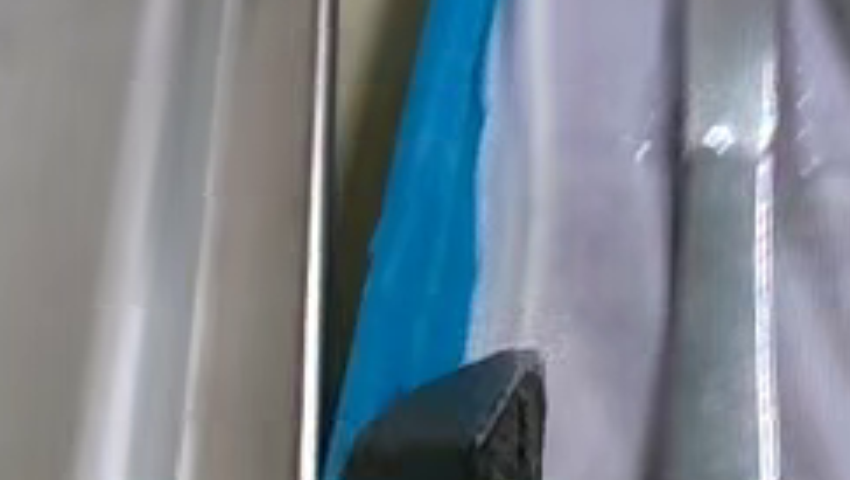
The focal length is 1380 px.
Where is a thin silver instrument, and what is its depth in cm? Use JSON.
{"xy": [722, 408], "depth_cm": 13.0}
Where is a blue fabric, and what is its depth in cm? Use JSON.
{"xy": [411, 331], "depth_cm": 12.6}
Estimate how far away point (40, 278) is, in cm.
15.4
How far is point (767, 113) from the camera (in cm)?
14.9
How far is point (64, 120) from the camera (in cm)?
16.8
